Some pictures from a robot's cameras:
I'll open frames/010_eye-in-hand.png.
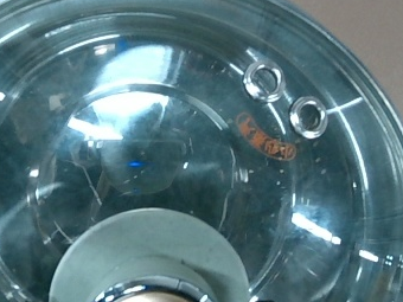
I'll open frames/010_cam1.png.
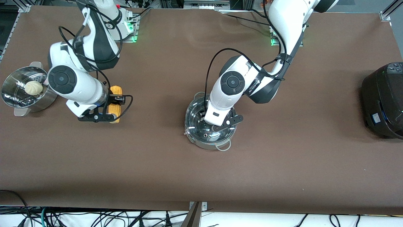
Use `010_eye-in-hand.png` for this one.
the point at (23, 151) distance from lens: 20.2 centimetres
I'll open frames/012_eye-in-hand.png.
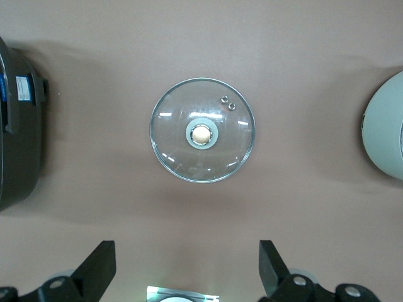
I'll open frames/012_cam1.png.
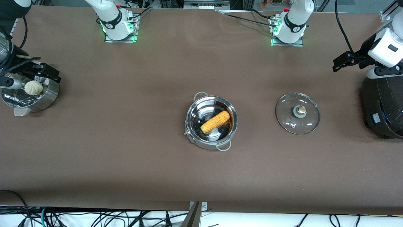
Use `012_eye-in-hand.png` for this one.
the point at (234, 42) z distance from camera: 51.8 centimetres
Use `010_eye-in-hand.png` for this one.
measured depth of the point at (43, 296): 20.3 centimetres
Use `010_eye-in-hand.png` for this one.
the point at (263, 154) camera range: 21.0 centimetres
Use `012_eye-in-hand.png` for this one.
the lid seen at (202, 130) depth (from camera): 51.5 centimetres
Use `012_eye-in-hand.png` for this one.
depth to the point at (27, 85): 46.6 centimetres
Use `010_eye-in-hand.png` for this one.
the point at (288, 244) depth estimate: 21.5 centimetres
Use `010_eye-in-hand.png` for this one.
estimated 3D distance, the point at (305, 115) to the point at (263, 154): 2.6 centimetres
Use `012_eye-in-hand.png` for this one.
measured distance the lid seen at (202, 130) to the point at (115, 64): 24.1 centimetres
